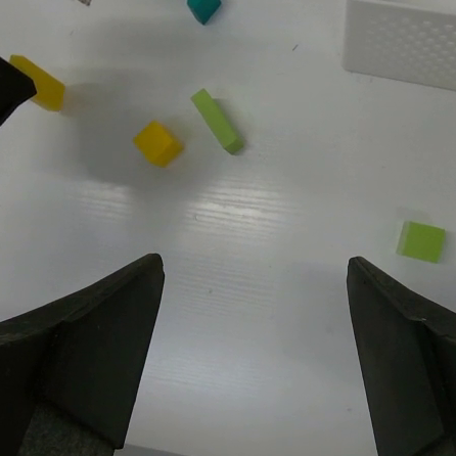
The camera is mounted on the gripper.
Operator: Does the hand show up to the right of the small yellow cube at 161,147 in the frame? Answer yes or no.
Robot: yes
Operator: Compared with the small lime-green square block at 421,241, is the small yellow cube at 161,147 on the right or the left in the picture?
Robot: left
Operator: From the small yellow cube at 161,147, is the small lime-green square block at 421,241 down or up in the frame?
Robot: down
